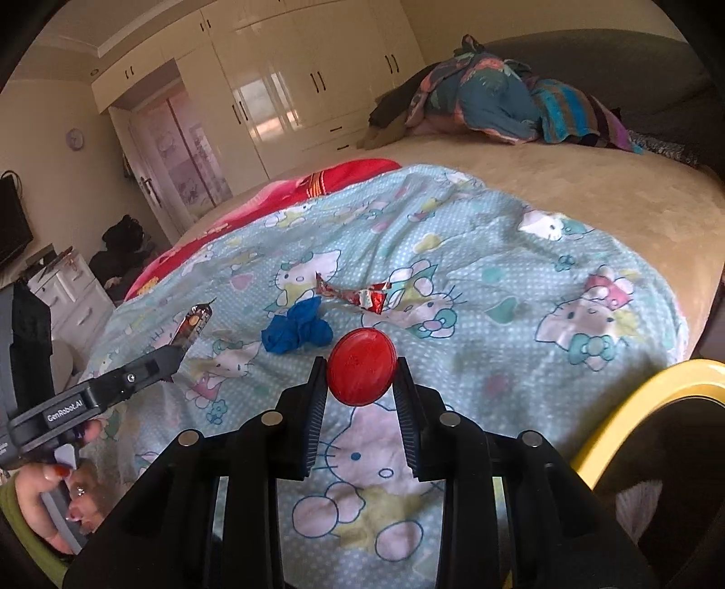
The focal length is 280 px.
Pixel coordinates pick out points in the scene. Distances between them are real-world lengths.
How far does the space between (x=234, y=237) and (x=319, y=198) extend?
0.205 metres

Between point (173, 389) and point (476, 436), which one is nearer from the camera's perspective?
point (476, 436)

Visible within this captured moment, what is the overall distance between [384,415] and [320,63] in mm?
2967

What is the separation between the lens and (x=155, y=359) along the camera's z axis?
14.2 centimetres

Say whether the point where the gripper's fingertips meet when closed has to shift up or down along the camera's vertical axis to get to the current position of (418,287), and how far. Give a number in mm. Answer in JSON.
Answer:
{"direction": "up", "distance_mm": 46}

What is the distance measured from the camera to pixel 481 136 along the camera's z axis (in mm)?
966

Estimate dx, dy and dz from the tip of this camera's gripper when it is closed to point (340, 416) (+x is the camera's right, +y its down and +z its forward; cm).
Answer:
(-1.6, 5.2, 6.4)

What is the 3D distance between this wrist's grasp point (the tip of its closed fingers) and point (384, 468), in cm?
8.1

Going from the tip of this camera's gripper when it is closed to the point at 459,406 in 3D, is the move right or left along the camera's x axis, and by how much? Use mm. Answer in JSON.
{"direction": "right", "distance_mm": 64}

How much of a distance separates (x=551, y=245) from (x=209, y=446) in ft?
1.042

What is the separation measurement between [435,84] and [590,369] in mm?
1348

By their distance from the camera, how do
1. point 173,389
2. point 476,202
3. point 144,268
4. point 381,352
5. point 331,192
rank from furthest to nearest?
point 144,268
point 331,192
point 476,202
point 173,389
point 381,352

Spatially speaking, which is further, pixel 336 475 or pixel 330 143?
pixel 330 143

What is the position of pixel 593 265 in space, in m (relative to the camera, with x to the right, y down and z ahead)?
(0.223, -0.030, 0.195)

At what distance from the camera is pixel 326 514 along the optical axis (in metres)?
0.135

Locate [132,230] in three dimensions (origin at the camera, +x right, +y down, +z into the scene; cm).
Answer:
(-180.7, -52.9, 160.6)

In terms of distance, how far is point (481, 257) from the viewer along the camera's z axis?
26.8cm

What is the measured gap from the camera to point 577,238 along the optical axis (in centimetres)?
24.2

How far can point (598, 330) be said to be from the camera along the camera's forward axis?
148mm

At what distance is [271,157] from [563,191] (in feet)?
8.602

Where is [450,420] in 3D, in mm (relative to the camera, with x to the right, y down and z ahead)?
(28, 39, 78)

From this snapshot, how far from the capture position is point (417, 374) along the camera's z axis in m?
0.189

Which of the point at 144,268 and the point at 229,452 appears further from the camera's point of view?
the point at 144,268

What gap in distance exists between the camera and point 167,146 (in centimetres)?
243.7

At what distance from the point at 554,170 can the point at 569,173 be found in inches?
1.79

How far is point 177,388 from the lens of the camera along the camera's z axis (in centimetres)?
25.8

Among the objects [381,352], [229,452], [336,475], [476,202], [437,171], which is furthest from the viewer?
[437,171]
